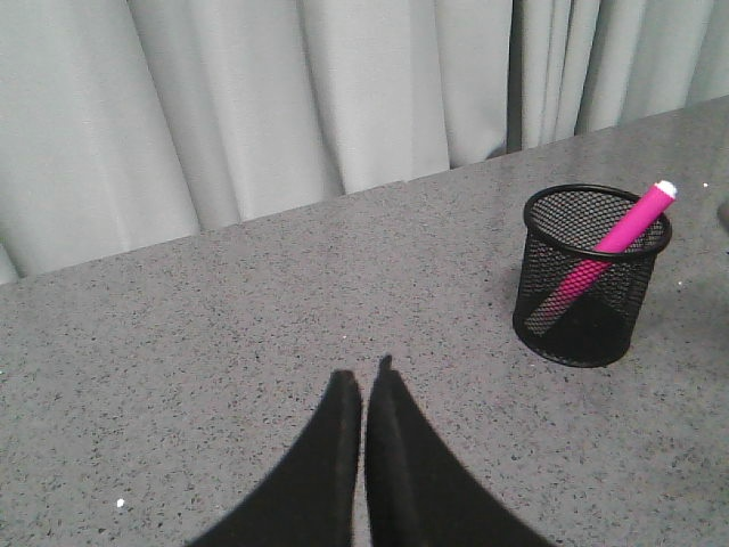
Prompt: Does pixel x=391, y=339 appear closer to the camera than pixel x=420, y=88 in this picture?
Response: Yes.

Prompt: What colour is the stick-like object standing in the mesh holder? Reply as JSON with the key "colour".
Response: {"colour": "pink"}

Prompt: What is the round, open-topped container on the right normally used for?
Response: It is normally used for holding pens and other small desk items.

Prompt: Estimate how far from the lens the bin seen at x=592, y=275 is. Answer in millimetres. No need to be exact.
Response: 343 millimeters.

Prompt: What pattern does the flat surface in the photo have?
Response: It has a fine speckled pattern.

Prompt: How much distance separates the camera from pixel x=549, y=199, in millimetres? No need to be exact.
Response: 392 millimeters.

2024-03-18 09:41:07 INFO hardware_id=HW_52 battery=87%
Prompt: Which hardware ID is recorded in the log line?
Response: HW_52

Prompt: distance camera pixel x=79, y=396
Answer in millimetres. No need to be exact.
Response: 383 millimeters.

